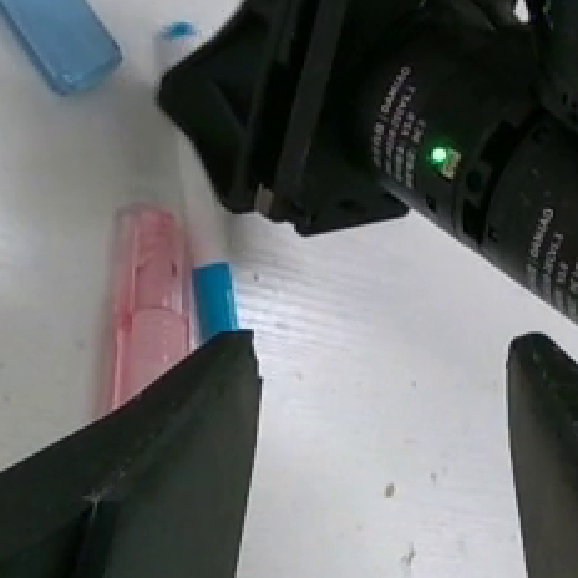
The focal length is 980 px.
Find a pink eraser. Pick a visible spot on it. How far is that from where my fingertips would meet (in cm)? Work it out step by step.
Where the fingertips would meet: pixel (379, 350), depth ≈ 14.9 cm
Pink eraser: pixel (153, 260), depth ≈ 32.6 cm
Forward = object depth - fingertip depth = 32.6 - 14.9 = 17.7 cm
Right of the fingertips ≈ -8.3 cm
Down from the fingertips ≈ -1.1 cm
Distance = sqrt(forward^2 + right^2 + down^2) = sqrt(17.7^2 + (-8.3)^2 + (-1.1)^2) = 19.6 cm
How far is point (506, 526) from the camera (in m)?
0.421
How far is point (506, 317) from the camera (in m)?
0.454
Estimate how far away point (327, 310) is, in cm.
38.3
